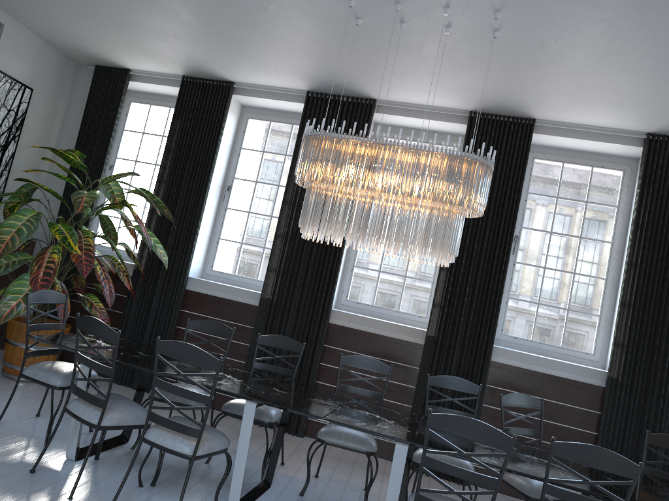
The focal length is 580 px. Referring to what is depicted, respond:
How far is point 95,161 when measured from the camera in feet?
20.9

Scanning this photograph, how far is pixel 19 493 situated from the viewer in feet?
10.00

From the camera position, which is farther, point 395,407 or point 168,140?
point 168,140

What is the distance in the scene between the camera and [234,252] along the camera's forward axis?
20.6 ft

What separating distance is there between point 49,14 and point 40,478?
4.08m

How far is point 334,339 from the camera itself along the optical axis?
217 inches

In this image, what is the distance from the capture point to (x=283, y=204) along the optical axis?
18.9 feet

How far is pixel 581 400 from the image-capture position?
193 inches

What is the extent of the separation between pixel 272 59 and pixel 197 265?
7.63ft

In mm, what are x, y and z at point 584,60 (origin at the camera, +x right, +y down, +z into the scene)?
(1732, -1154, 4012)

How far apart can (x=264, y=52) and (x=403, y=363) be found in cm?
307

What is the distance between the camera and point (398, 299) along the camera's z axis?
5.77m

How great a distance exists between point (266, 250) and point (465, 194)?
3168 mm

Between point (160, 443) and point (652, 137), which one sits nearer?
point (160, 443)

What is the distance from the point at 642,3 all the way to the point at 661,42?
0.48 m

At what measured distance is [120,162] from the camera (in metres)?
6.81

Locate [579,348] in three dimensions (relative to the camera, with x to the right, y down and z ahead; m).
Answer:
(2.24, 1.11, 5.31)

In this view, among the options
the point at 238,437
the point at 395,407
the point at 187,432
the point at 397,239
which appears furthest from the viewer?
the point at 395,407

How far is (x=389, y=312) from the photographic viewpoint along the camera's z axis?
226 inches

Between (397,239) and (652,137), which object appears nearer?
(397,239)

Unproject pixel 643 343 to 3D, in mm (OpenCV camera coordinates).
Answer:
(2579, 972, 4836)

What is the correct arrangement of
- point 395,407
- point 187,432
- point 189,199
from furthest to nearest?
1. point 189,199
2. point 395,407
3. point 187,432

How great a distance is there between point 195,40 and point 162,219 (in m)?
1.91
